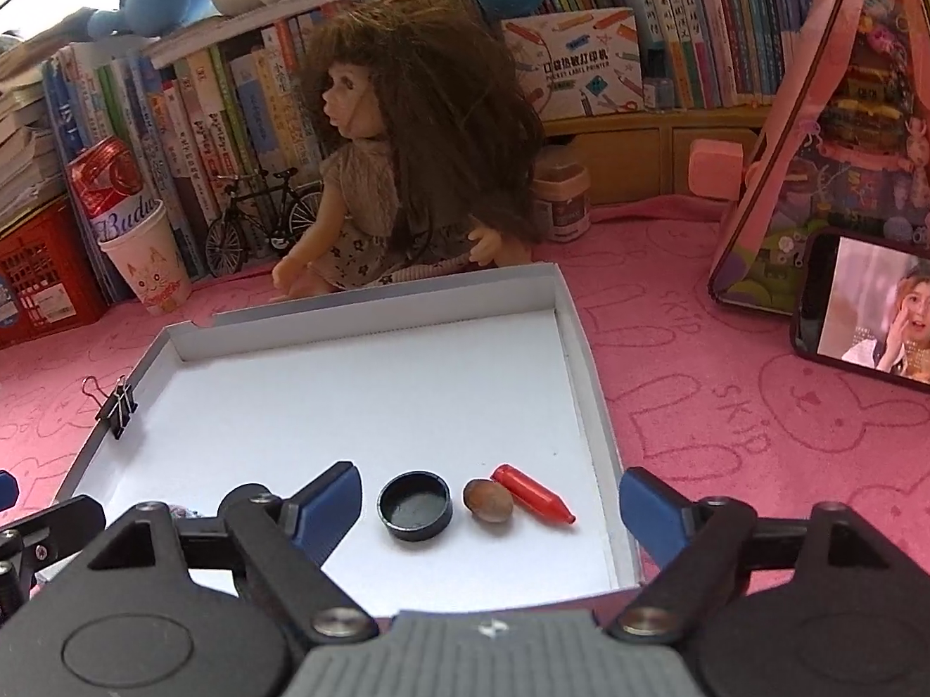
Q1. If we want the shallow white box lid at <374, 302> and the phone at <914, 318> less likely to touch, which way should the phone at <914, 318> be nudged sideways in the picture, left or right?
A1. right

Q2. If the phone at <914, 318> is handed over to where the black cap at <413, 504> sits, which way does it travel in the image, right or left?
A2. left

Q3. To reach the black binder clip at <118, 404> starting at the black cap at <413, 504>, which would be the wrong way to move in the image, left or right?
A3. right

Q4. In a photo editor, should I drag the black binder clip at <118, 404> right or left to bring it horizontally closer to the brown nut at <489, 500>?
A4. right

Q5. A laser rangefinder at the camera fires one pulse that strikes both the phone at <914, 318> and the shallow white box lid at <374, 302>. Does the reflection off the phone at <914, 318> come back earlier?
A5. yes

